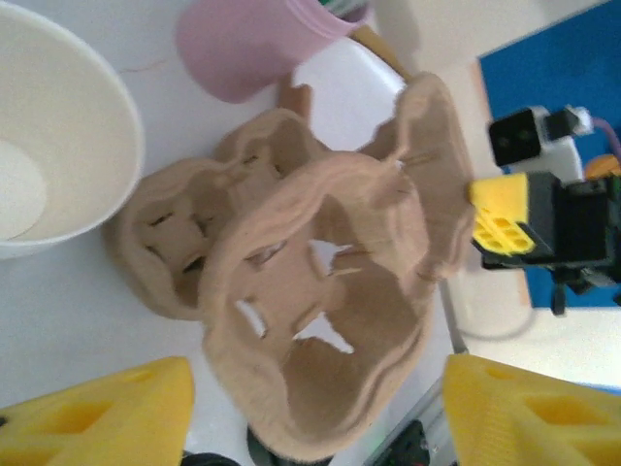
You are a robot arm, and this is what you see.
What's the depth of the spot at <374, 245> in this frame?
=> About 173 millimetres
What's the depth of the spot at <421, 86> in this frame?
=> About 200 millimetres
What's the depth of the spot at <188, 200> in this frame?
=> About 299 millimetres
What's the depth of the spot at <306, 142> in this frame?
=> About 365 millimetres
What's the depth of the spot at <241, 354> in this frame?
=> About 123 millimetres
